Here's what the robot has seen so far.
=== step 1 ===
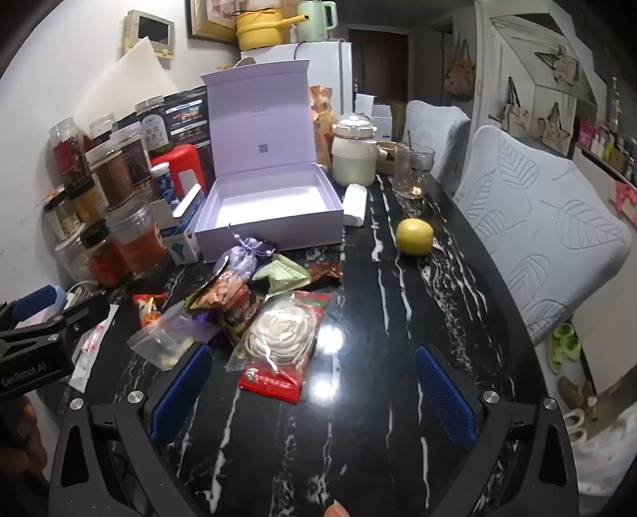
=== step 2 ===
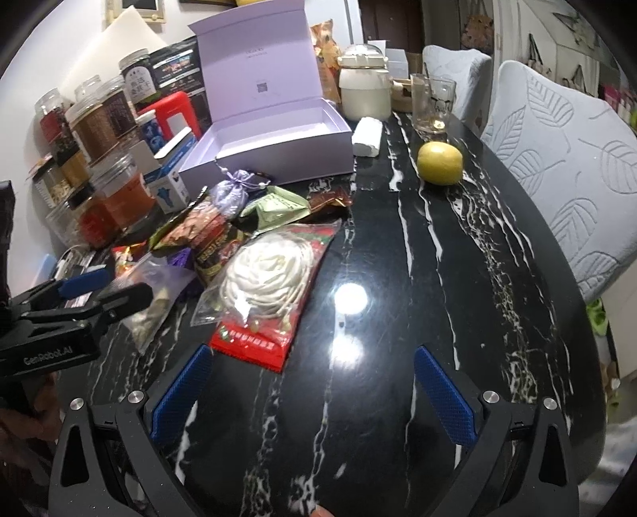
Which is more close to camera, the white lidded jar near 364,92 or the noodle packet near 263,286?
The noodle packet is nearer the lens.

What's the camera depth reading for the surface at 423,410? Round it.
I'd estimate 5 inches.

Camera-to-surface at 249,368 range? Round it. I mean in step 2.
6 inches, roughly.

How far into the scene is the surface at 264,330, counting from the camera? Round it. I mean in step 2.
Approximately 7 inches.

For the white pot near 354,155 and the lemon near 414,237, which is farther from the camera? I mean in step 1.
That would be the white pot.

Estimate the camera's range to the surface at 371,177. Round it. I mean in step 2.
It's about 11 inches away.

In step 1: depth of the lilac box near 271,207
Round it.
That's 18 inches.

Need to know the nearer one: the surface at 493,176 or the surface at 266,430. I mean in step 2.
Should be the surface at 266,430.

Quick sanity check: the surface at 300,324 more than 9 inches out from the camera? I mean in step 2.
Nope

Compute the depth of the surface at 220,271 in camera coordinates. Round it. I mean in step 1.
Estimated at 10 inches.

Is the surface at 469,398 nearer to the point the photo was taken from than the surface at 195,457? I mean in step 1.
Yep

